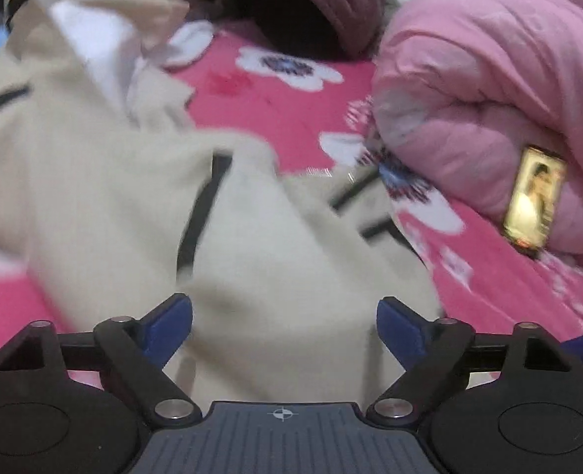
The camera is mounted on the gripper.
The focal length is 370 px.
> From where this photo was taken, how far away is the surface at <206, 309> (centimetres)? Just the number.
16.9
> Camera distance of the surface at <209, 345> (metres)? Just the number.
0.166
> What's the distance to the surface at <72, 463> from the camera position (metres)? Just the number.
0.045
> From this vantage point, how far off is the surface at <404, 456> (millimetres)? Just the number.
53
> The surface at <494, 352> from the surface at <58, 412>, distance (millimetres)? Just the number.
98
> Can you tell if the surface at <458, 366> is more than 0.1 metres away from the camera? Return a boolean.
False
